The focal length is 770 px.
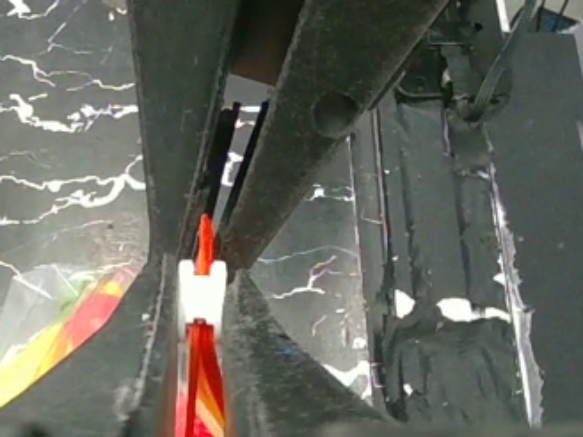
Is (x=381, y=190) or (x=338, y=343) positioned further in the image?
(x=381, y=190)

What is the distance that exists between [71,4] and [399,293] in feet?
0.92

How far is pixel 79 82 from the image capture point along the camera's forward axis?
0.47 meters

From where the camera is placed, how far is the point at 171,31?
5.12 inches

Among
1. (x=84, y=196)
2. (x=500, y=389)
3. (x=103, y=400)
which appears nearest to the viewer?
(x=103, y=400)

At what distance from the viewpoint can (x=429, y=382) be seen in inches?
16.42

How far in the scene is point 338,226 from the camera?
446 mm

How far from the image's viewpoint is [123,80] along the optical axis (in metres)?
0.47

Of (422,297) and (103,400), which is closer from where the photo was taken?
(103,400)

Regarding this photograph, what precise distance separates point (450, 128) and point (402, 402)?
16.6 cm

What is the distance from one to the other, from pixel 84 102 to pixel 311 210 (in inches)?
6.17

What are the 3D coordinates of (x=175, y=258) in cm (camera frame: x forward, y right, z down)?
(15.4, -2.4, 0.8)

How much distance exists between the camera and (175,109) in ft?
0.46

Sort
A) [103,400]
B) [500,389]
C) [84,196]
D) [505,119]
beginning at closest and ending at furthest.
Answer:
1. [103,400]
2. [500,389]
3. [84,196]
4. [505,119]

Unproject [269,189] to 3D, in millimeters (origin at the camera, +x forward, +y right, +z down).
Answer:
(152, -5, -6)

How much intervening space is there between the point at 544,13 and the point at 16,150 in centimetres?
34.5

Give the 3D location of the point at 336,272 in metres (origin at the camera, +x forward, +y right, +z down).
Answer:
(0.435, 0.024, 0.030)

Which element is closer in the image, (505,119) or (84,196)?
(84,196)

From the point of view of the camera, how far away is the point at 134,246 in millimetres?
434

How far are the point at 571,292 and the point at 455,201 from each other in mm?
79

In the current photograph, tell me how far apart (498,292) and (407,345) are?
0.196 feet

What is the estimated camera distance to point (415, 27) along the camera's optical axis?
0.12 meters

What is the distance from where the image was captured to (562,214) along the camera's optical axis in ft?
1.49
